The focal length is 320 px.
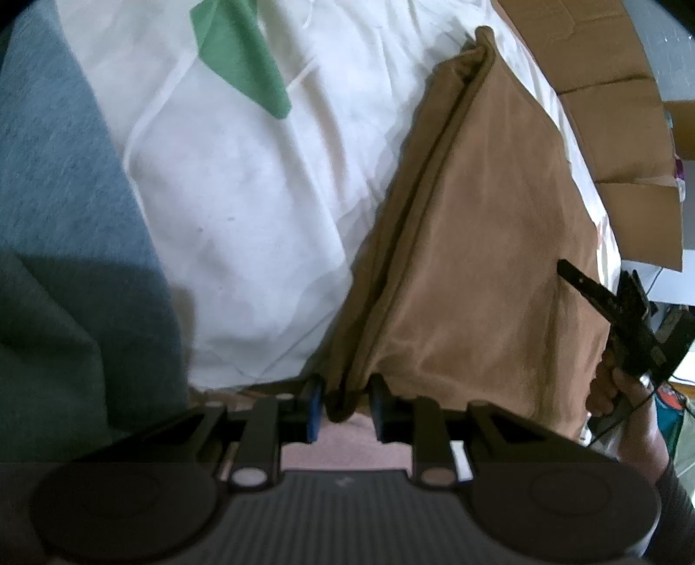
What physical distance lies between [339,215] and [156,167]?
0.284 feet

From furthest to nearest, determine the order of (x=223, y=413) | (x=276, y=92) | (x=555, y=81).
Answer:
(x=555, y=81)
(x=276, y=92)
(x=223, y=413)

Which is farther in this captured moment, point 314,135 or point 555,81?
point 555,81

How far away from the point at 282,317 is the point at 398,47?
19.3 centimetres

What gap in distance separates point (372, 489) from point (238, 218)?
10.8cm

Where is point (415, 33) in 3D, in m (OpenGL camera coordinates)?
(0.051, 0.197, -0.179)

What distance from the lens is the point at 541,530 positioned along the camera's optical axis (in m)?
0.037

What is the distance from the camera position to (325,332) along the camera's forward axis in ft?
0.490

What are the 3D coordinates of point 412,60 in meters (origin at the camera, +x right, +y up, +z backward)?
(0.044, 0.162, -0.177)

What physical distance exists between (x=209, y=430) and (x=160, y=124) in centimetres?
11.4

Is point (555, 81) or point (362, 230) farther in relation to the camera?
point (555, 81)

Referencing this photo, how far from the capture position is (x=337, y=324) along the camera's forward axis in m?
0.152

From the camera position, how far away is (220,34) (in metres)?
0.101

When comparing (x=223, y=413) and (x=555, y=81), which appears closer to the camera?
(x=223, y=413)

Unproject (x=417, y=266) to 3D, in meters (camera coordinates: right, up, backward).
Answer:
(0.034, 0.013, -0.155)

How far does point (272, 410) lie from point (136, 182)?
0.309ft

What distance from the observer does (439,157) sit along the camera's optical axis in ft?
0.545

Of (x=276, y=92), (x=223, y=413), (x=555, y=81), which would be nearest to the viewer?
(x=223, y=413)

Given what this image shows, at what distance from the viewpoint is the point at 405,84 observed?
0.170 metres

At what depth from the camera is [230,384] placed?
4.87 inches

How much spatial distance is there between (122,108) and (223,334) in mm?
105

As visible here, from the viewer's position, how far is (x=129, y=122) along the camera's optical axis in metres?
0.091

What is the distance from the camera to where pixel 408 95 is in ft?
0.557
